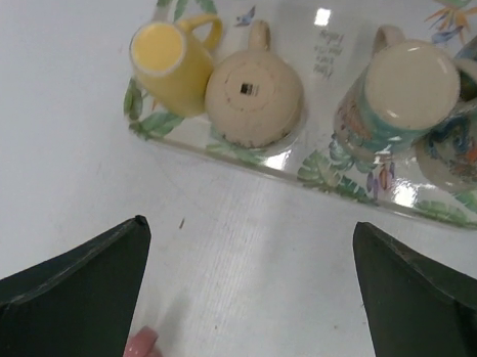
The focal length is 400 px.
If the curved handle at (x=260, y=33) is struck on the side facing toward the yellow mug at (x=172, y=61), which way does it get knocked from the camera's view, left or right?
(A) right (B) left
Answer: (A)
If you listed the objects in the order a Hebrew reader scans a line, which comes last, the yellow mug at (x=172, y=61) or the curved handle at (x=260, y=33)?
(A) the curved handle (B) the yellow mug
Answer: (B)
